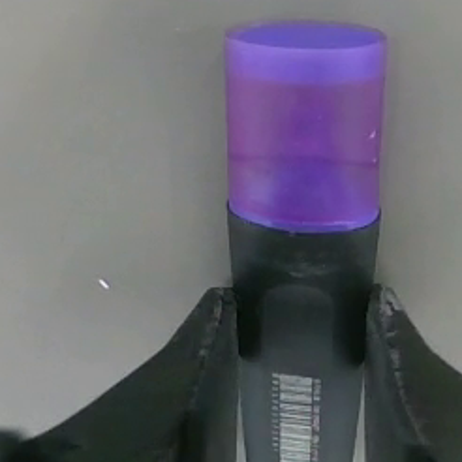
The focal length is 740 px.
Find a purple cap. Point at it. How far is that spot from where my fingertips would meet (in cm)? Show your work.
Where the fingertips would meet: pixel (303, 308), depth ~ 14.9 cm
Purple cap: pixel (303, 79), depth ~ 11.4 cm
Forward = object depth - fingertip depth = 11.4 - 14.9 = -3.5 cm
Right of the fingertips ~ 0.0 cm
Down from the fingertips ~ -4.0 cm
Straight-line distance = sqrt(forward**2 + right**2 + down**2) = sqrt((-3.5)**2 + 0.0**2 + (-4.0)**2) = 5.3 cm
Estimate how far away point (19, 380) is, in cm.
17.5
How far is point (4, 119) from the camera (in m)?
0.141
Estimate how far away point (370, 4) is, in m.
0.122
